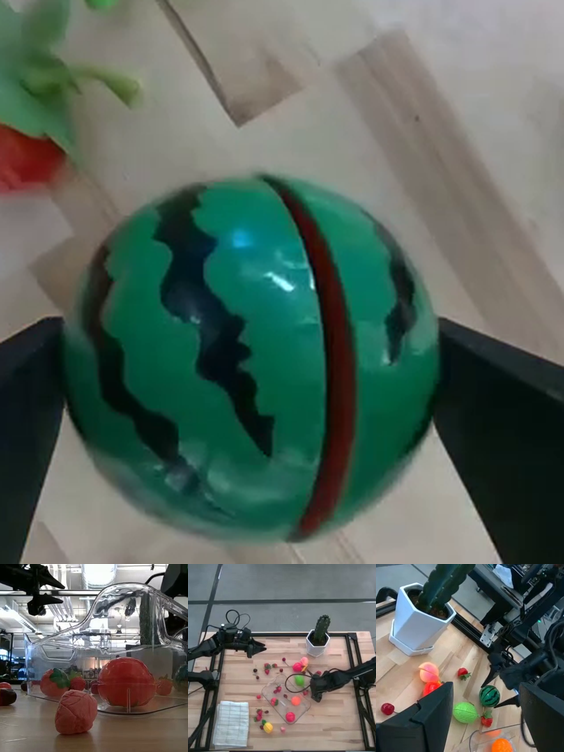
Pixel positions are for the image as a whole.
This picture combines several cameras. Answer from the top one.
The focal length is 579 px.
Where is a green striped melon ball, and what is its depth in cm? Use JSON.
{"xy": [250, 361], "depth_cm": 7.9}
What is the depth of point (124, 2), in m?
0.130
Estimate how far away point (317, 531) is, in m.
0.086
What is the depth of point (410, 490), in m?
0.135
